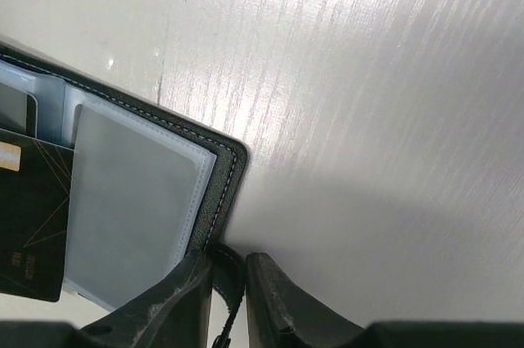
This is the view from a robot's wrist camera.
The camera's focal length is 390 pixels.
The gripper tips — how far from the dark card? 4 inches
Relative to my fingertips, how far to the side is the card holder located at (158, 176)? left 1 inch
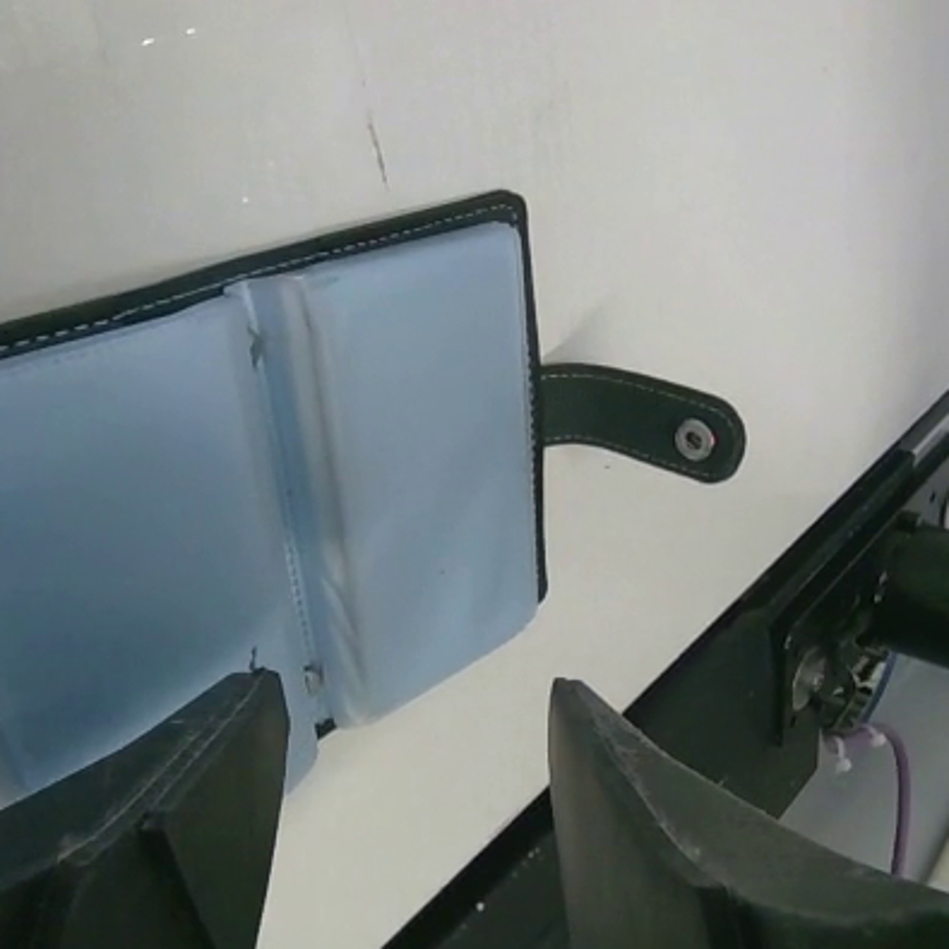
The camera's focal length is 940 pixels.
Relative to my fingertips, how far to the side is the card holder located at (27, 529)? left 2 inches
